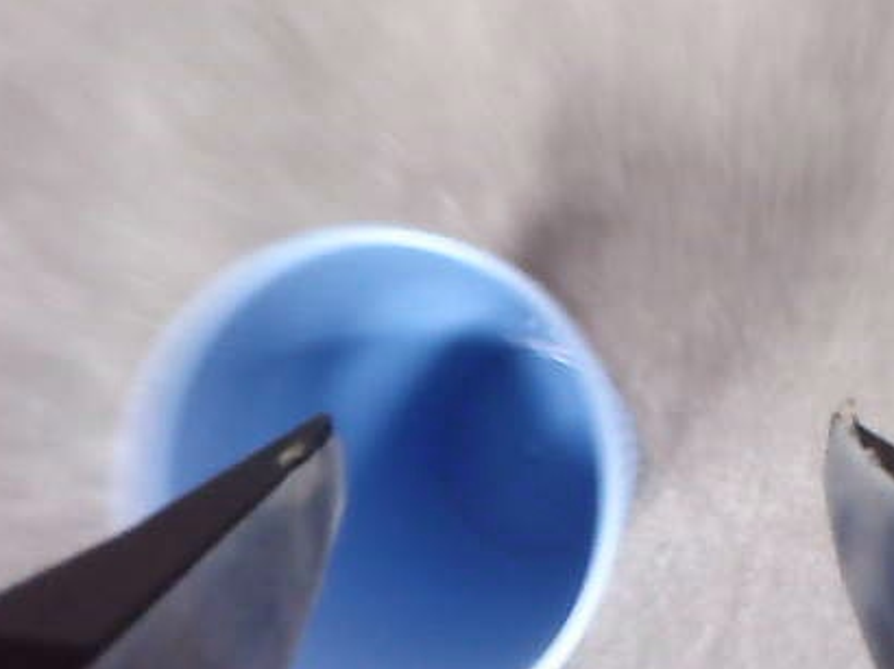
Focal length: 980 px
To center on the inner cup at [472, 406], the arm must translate left.
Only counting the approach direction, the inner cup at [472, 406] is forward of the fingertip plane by 11 centimetres.
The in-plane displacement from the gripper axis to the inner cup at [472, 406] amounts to 3 centimetres left and 6 centimetres down.
